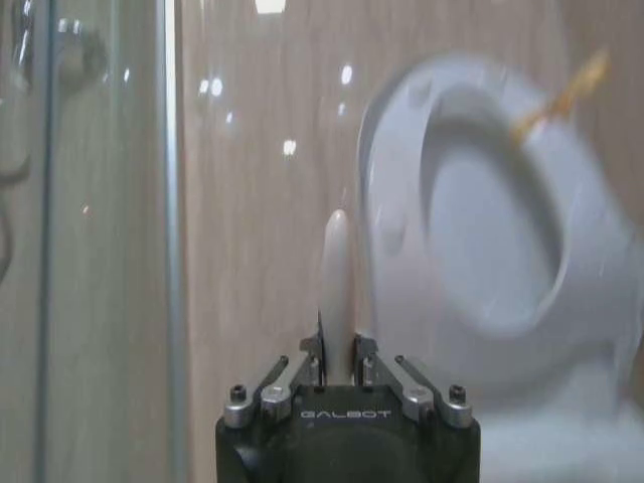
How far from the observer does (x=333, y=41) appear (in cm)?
92.6

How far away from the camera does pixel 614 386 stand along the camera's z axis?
0.43 meters

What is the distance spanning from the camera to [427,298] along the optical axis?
1.478 feet

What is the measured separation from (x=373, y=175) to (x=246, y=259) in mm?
439

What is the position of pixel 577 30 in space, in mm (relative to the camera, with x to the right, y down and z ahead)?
(703, -455, 893)

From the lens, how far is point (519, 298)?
1.654ft

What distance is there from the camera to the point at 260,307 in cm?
82.3

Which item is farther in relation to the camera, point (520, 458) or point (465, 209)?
point (465, 209)

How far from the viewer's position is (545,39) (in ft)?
2.94

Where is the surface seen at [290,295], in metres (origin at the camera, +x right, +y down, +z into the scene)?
(-0.085, 0.088, 0.828)

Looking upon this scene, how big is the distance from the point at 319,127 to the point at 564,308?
0.64m

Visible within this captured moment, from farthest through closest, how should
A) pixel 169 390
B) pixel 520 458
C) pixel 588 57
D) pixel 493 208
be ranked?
1. pixel 588 57
2. pixel 169 390
3. pixel 493 208
4. pixel 520 458

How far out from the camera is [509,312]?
497 millimetres

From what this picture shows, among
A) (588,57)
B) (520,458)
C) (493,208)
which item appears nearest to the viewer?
(520,458)

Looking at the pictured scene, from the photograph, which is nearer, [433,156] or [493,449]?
[493,449]

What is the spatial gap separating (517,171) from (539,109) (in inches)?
3.12

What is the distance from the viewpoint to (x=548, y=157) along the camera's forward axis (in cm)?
49.9

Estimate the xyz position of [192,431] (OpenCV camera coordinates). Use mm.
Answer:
(-292, 304, 728)

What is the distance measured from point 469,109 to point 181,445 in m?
0.76

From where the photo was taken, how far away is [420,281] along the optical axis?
457 millimetres

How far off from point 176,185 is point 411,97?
1.827 ft

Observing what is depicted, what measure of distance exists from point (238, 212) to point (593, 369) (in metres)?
0.75

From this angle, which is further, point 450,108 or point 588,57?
point 588,57
